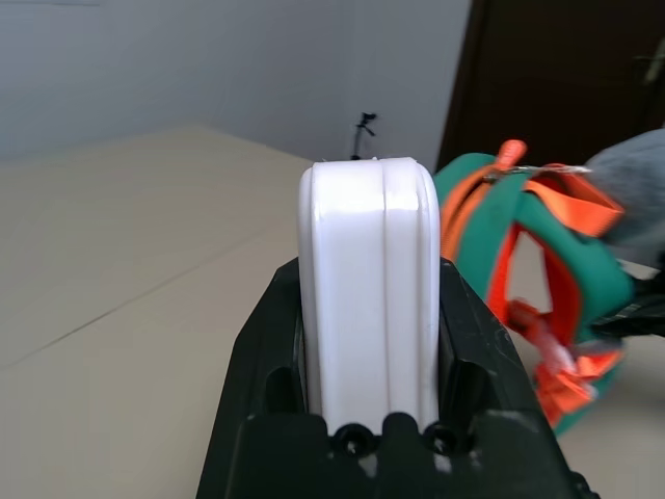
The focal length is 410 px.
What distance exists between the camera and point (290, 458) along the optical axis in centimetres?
6.0

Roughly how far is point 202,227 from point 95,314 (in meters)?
0.24

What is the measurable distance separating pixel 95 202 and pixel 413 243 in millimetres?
758

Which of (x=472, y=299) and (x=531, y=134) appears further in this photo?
(x=531, y=134)

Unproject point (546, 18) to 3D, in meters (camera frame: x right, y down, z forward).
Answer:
(1.059, -1.188, 2.057)

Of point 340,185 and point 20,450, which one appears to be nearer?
point 340,185

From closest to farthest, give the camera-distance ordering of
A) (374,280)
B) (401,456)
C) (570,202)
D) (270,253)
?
(401,456) → (374,280) → (570,202) → (270,253)

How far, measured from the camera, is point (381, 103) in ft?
8.91

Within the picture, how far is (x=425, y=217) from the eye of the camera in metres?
0.09

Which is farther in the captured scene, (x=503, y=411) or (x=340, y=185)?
(x=340, y=185)

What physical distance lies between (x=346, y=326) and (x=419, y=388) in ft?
0.07

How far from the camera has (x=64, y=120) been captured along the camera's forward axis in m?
1.36

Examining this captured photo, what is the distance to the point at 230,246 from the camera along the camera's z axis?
63.9 cm

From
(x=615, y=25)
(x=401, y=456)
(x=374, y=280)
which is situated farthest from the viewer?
(x=615, y=25)

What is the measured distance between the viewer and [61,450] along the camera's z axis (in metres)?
0.34

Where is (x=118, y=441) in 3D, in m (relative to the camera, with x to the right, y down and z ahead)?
(-0.189, 0.164, 0.351)

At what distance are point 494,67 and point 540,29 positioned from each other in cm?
27.4

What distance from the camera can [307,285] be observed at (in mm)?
97

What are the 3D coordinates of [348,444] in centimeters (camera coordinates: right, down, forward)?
(0.2, 3.1, 6.6)

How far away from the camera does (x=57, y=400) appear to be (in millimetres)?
376

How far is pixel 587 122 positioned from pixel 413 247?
8.306 feet

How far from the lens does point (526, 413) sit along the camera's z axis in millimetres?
67

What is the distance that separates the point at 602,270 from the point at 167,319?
439mm
